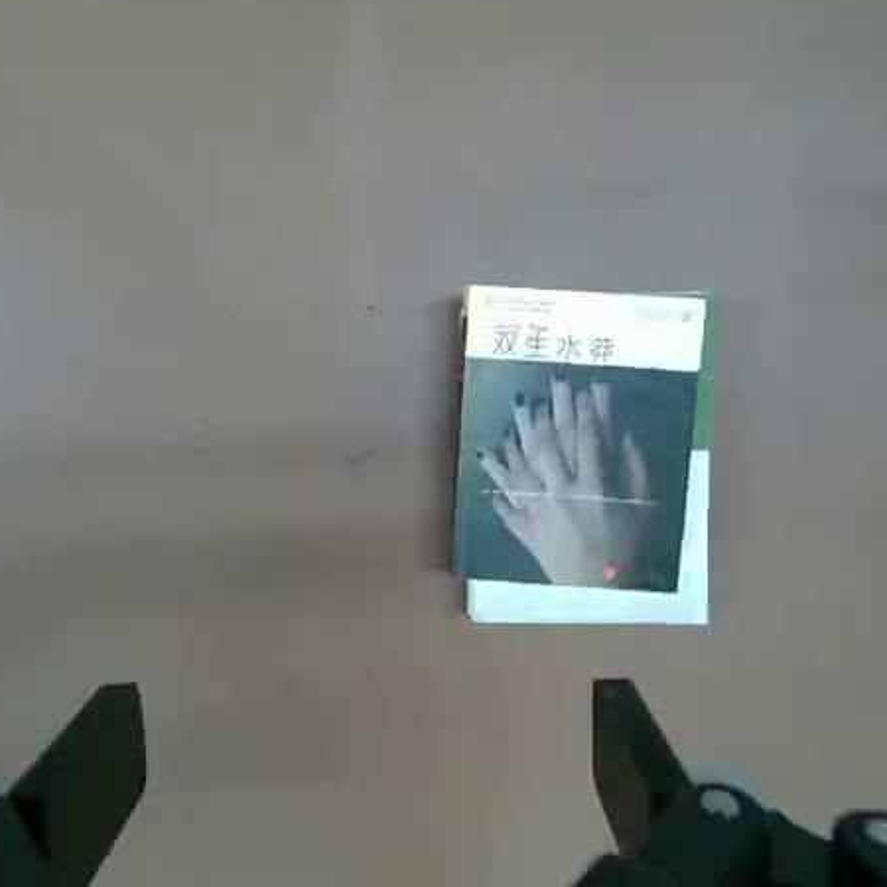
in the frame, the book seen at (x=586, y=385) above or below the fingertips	above
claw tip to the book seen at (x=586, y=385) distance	41.0 cm
